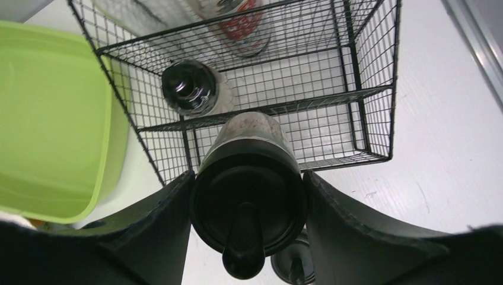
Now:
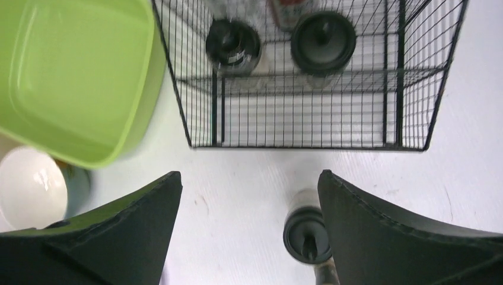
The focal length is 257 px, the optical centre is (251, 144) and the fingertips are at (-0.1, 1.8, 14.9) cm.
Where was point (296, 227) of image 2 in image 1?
[283, 249]
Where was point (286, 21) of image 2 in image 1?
[239, 51]
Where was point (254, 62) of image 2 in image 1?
[213, 98]
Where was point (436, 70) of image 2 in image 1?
[386, 86]
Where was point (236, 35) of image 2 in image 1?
[190, 80]
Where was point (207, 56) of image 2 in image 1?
[166, 102]
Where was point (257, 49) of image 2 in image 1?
[213, 86]
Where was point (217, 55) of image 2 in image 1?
[175, 100]
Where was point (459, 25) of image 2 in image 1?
[396, 46]
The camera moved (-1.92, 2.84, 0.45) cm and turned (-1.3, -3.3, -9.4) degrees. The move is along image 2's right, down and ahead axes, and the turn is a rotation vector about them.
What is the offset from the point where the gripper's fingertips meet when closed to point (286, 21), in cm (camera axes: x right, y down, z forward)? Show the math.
Match in image 1: (239, 51)
Lens distortion: small
With the camera's turn undone = (239, 51) rotated by (1.3, 3.3, 9.4) degrees = (270, 45)
Disparity in y = 45 - 21 = 24 px
Pixels from centre = 45 - 144 = -99 px
Depth = (focal length * move down - pixels from centre * move ahead) / disparity = (257 * 2.84 - (-99) * 0.45) / 24 = (729.88 - (-44.55)) / 24 = 774.43 / 24 = 32.3 cm
Right of the camera ≈ 4.3 cm
Down from the camera ≈ -15.6 cm
From the fingertips = (right, down, depth) - fingertips = (4.3, -15.6, 32.3) - (-0.1, 1.8, 14.9) = (4.4, -17.4, 17.4) cm
Is that point where the fingertips would close? no
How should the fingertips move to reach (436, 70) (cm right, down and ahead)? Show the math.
Match in image 1: (386, 86)
Lens distortion: small
With the camera's turn undone = (386, 86) rotated by (1.3, 3.3, 9.4) degrees = (415, 103)
Disparity in y = 103 - 70 = 33 px
Pixels from centre = 103 - 144 = -41 px
Depth = (focal length * move down - pixels from centre * move ahead) / disparity = (257 * 2.84 - (-41) * 0.45) / 33 = (729.88 - (-18.45)) / 33 = 748.33 / 33 = 22.7 cm
Right of the camera ≈ 16.6 cm
Down from the camera ≈ -6.7 cm
From the fingertips = (right, down, depth) - fingertips = (16.6, -6.7, 22.7) - (-0.1, 1.8, 14.9) = (16.7, -8.5, 7.8) cm
Is that point where the fingertips would close? no
